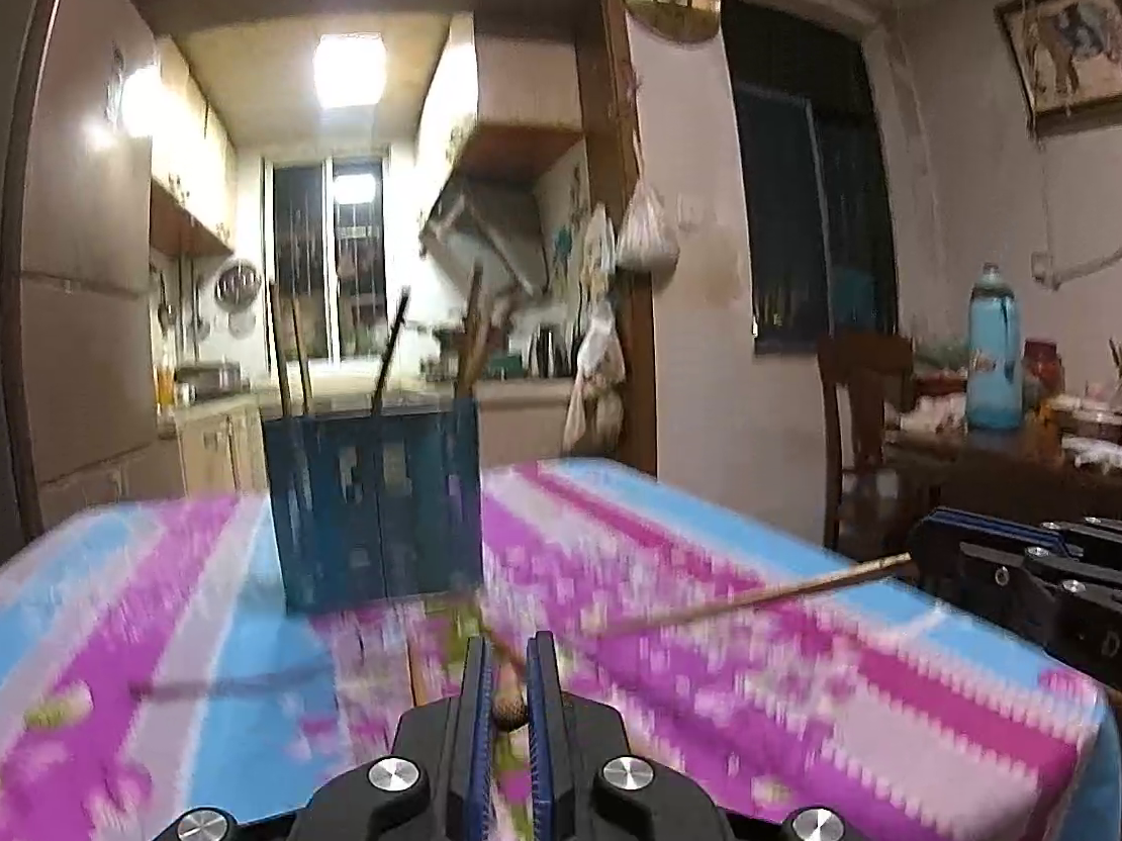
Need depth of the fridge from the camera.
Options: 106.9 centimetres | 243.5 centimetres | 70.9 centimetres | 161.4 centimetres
70.9 centimetres
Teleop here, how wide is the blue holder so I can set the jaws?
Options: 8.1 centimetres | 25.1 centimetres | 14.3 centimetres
14.3 centimetres
